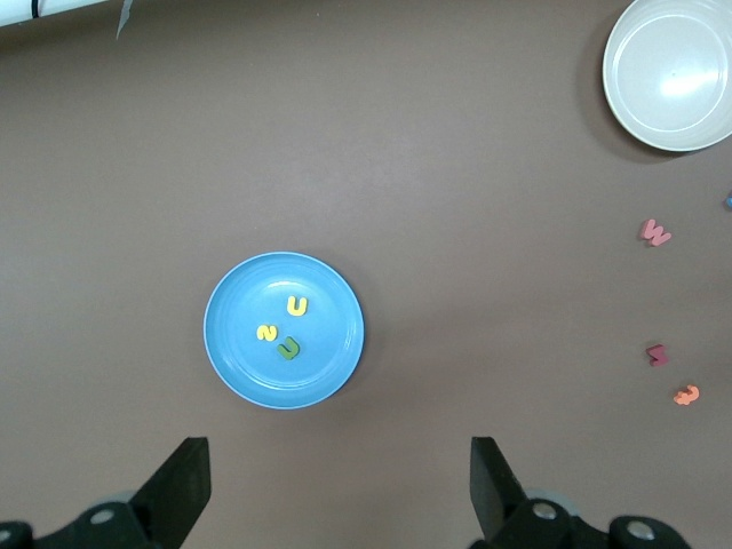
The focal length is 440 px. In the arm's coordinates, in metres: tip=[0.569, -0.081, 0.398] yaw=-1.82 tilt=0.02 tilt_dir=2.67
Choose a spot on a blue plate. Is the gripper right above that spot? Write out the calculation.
Blue plate: at (283, 349)
Going straight down, the gripper lands at: (363, 293)
Error right in the image ≈ -0.104 m
Error up in the image ≈ -0.067 m
Image right, in the arm's axes = (cos(yaw), sin(yaw)) = (cos(-1.82), sin(-1.82)) = (-0.247, -0.969)
Image up, in the arm's axes = (-sin(yaw), cos(yaw)) = (0.969, -0.247)
Move = error right × image right + error up × image up = -0.104 × (-0.247, -0.969) + (-0.067) × (0.969, -0.247) = (-0.039, 0.117) m
Target = tip + move = (0.569, -0.081) + (-0.039, 0.117) = (0.530, 0.036) m
Length of the move = √((-0.039)² + 0.117²) = 0.123 m
Lined up (within 0.02 m)? 0.123 ≥ 0.02, so no
